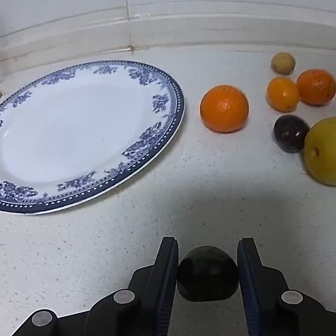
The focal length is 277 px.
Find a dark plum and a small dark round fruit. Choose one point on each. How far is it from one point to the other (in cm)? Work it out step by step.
Dark plum: pixel (290, 133), depth: about 20.0 cm
Small dark round fruit: pixel (207, 274), depth: about 11.3 cm
Gap across the image: about 9.6 cm
Depth gap = 20.0 - 11.3 = 8.7 cm
Total distance = sqrt(gap across the image^2 + depth gap^2) = sqrt(9.6^2 + 8.7^2) = 13.0 cm
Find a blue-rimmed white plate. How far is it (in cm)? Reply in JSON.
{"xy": [31, 201], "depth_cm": 15.9}
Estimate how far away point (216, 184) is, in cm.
18.9
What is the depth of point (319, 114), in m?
0.25
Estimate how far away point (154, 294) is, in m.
0.08
